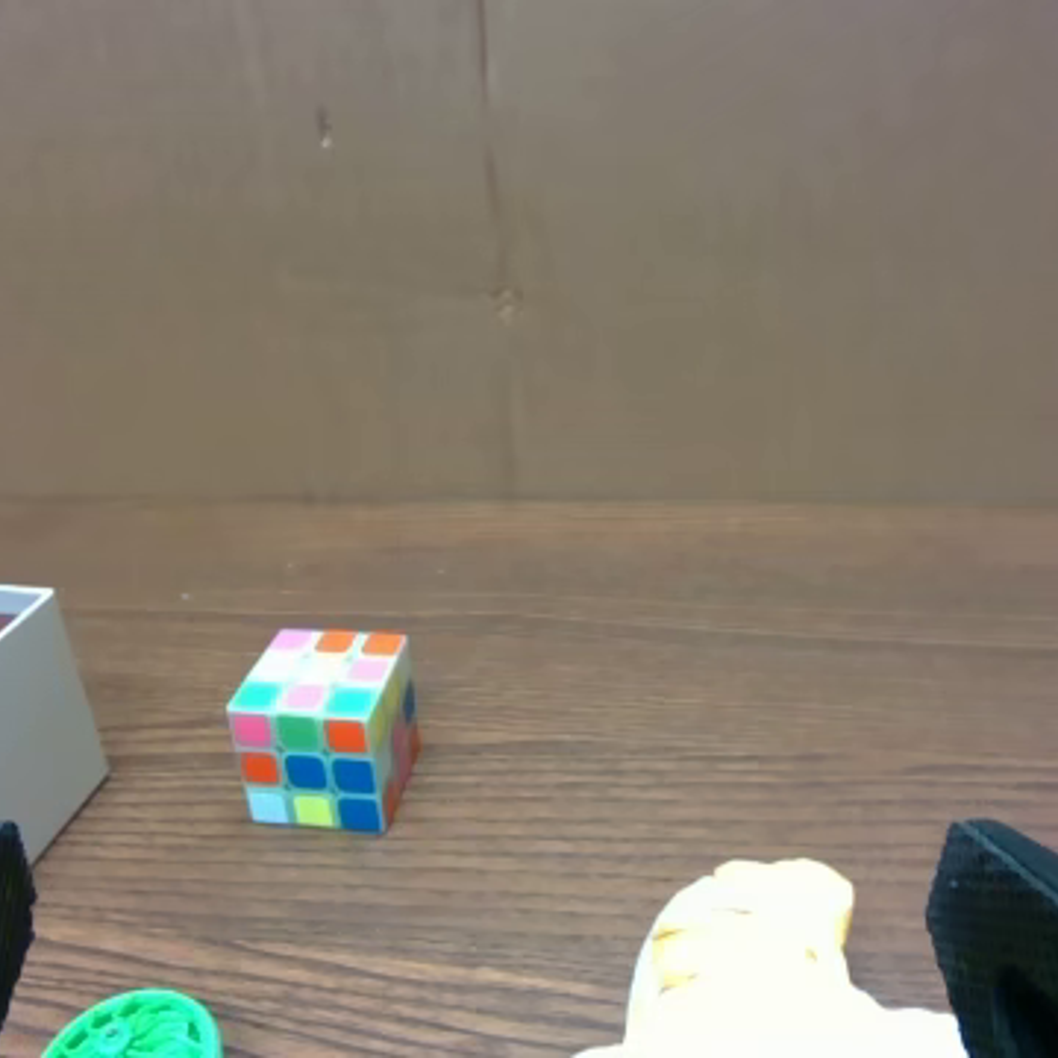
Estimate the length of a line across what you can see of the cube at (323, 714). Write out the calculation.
Actual size ≈ 7.5 cm
Edge pixels: (323, 633), (323, 827)
Size in pixels = 827 - 633 = 194 px
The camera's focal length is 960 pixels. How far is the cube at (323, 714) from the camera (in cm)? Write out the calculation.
Distance from the camera = focal length * actual size / size in pixels = 960 * 7.5 / 194 = 37.1 cm
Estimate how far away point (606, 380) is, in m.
0.59
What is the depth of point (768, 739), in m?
0.40
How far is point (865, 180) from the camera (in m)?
0.52
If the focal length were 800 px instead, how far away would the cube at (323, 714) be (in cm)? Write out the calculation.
Distance from the camera = focal length * actual size / size in pixels = 800 * 7.5 / 194 = 30.9 cm
